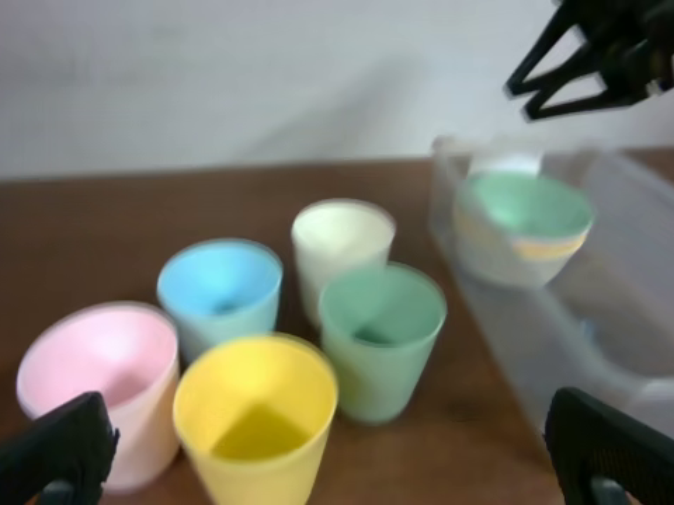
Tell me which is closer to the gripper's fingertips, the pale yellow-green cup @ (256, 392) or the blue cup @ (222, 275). The pale yellow-green cup
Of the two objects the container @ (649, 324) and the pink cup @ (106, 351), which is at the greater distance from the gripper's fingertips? The container
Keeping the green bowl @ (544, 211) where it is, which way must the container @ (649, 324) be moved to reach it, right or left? Left
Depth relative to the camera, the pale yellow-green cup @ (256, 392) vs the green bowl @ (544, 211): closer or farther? Closer
